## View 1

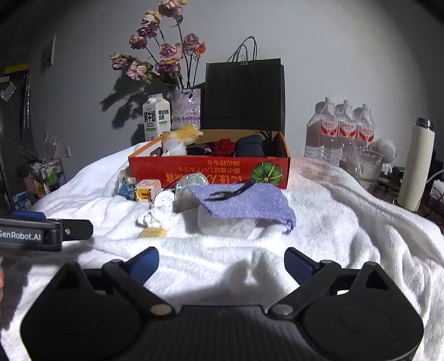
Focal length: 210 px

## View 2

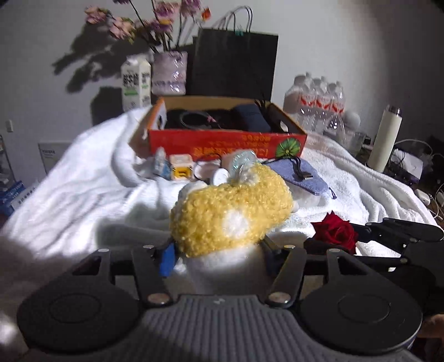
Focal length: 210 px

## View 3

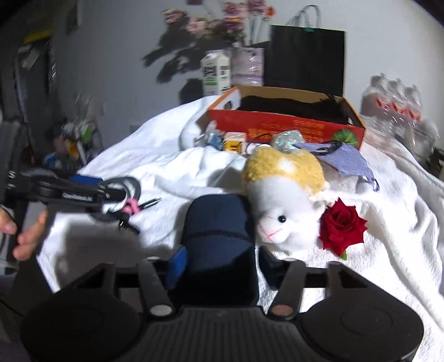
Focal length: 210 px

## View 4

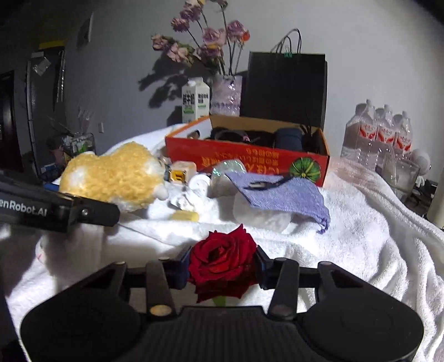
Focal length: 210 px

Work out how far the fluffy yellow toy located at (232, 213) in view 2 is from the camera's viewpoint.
The picture puts the fluffy yellow toy located at (232, 213) in view 2 at a depth of 4.4 inches.
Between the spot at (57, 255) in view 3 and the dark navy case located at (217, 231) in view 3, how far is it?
The distance of the dark navy case located at (217, 231) in view 3 from the spot at (57, 255) in view 3 is about 8.7 inches.
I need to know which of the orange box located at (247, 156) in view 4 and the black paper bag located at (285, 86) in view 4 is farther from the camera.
Given the orange box located at (247, 156) in view 4 and the black paper bag located at (285, 86) in view 4, the farther one from the lens is the black paper bag.
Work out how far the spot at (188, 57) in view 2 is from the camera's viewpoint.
The spot at (188, 57) in view 2 lies at roughly 22.8 inches from the camera.
